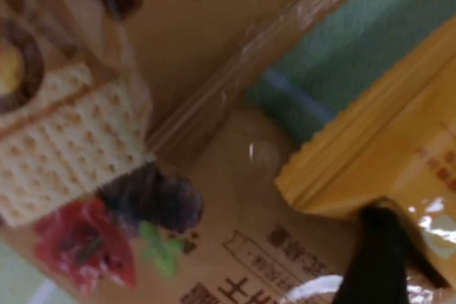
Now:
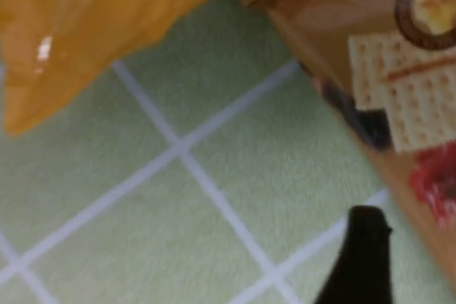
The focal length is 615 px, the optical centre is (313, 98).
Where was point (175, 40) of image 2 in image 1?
out of view
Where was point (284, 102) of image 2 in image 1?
out of view
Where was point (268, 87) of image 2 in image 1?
out of view
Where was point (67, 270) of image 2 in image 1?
out of view
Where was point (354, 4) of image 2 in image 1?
out of view
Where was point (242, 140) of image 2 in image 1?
out of view
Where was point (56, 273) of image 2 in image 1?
out of view
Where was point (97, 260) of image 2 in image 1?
out of view
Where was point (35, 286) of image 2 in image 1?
out of view
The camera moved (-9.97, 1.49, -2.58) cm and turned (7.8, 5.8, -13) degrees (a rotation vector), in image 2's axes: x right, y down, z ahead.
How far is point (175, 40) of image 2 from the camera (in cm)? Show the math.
Same point in image 1: out of view, so can't triangulate
Depth by eye ≈ 15.7 cm
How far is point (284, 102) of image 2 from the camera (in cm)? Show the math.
Same point in image 1: out of view, so can't triangulate
Depth by eye ≈ 15.9 cm
